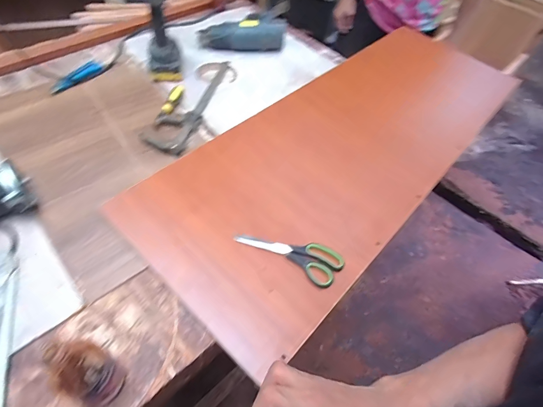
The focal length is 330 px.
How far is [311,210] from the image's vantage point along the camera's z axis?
2.149 ft

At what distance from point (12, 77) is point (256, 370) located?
91.1 cm

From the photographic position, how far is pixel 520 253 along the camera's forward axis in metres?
1.737

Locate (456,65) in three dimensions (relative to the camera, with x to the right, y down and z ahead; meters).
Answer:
(0.638, -0.473, 1.125)

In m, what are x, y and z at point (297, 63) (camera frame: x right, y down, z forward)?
(0.078, -0.422, 0.981)

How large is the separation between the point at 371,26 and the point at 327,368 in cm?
144.0

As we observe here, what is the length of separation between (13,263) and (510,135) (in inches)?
114.39

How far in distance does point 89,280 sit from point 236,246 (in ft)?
0.802

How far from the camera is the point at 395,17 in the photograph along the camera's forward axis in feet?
4.415

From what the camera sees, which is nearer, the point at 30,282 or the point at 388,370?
the point at 30,282

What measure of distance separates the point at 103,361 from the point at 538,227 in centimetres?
234.1

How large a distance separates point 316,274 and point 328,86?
0.568m

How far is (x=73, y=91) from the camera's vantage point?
0.796m

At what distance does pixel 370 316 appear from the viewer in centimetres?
137.2

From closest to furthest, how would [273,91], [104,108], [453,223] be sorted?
[104,108] < [273,91] < [453,223]

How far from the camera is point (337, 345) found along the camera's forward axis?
1288 millimetres

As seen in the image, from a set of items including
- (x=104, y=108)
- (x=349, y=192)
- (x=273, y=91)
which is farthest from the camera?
(x=273, y=91)

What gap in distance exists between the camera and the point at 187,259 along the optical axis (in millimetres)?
546

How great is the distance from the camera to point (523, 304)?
61.44 inches

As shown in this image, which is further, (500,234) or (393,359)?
(500,234)

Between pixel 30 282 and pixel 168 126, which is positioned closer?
pixel 30 282

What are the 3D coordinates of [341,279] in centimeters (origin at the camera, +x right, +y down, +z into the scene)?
(11.9, 12.9, 55.5)

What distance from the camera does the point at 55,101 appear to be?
77.4cm
